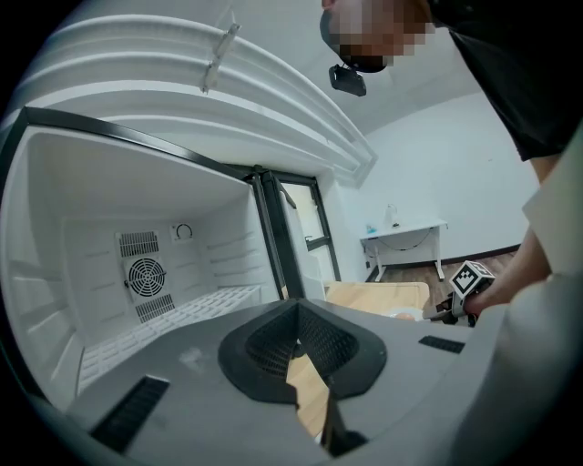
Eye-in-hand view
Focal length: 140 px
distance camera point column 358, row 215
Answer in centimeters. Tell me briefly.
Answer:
Point column 358, row 215 appears at a camera distance of 212.1 centimeters.
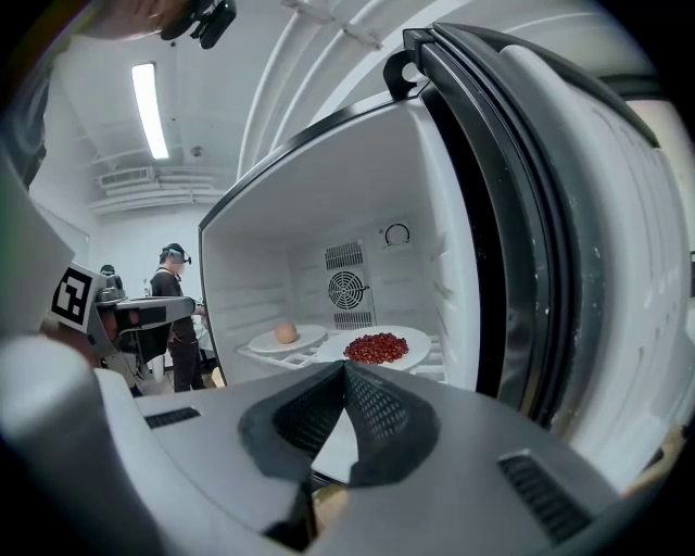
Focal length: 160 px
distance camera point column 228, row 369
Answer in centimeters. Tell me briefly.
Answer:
Point column 228, row 369 appears at a camera distance of 25.6 centimeters.
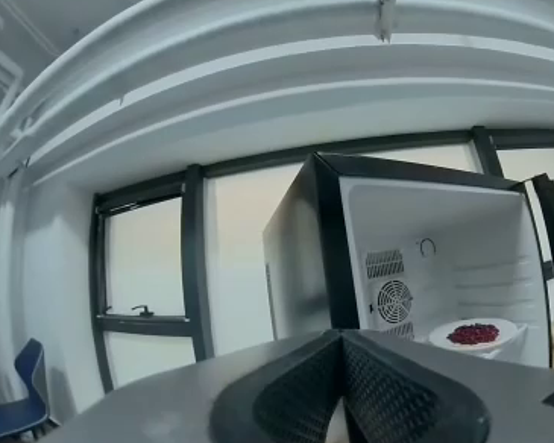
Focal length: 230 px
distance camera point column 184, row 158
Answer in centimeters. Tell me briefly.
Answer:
Point column 184, row 158 appears at a camera distance of 126.0 centimeters.
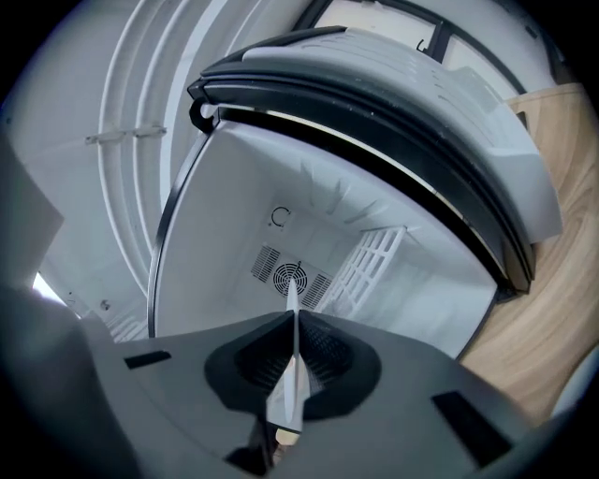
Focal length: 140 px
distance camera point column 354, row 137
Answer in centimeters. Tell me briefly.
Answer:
Point column 354, row 137 appears at a camera distance of 8.2 centimeters.
